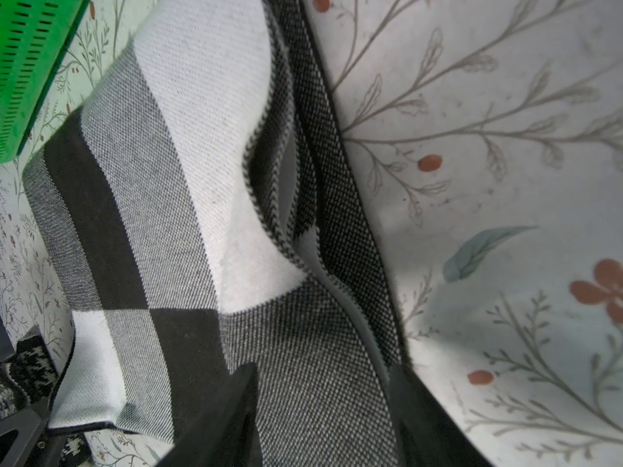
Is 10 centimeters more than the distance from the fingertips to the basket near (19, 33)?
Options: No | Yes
No
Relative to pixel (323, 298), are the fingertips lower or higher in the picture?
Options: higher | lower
lower
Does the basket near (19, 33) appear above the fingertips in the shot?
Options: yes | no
yes
